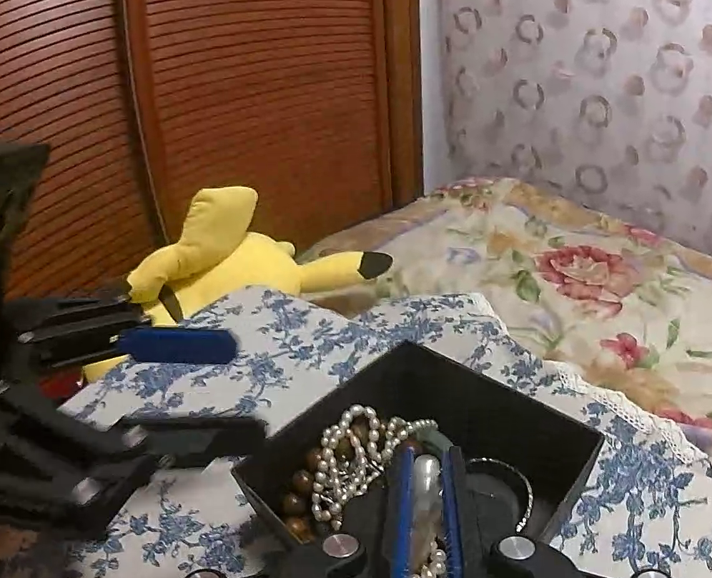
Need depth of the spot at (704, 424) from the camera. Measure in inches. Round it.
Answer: 20 inches
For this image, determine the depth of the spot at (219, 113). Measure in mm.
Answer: 879 millimeters
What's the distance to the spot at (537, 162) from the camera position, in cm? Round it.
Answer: 191 centimeters
